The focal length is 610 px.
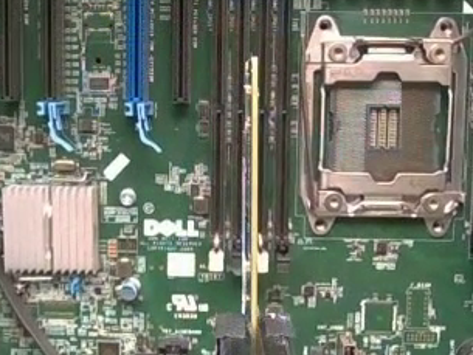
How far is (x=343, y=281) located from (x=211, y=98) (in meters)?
0.109

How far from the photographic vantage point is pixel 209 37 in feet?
0.937

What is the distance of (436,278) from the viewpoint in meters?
0.304

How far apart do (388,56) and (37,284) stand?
201mm

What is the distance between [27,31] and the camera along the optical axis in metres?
0.283

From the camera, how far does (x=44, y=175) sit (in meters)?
0.293

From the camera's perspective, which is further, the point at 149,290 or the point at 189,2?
the point at 149,290

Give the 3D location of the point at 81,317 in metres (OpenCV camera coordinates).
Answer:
(-0.077, 0.069, 0.303)

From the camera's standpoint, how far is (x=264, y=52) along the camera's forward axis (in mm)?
285

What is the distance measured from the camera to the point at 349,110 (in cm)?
28.9

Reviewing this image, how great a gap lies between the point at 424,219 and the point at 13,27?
21.5 centimetres

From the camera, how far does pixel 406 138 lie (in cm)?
29.1

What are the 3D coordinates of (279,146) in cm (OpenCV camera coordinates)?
(2.0, -1.5, 29.1)

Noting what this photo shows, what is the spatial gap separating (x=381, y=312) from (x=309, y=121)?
0.328 feet

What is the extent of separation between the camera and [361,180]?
0.956 ft
